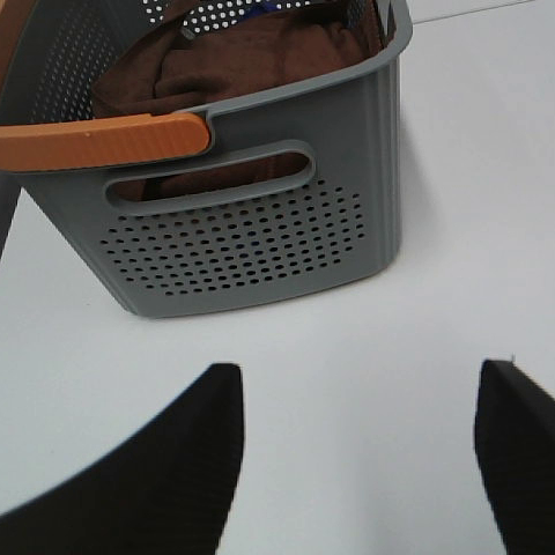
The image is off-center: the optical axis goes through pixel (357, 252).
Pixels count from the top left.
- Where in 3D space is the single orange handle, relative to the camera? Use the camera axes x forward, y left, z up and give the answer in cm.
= (29.3, 13.4, 5.4)
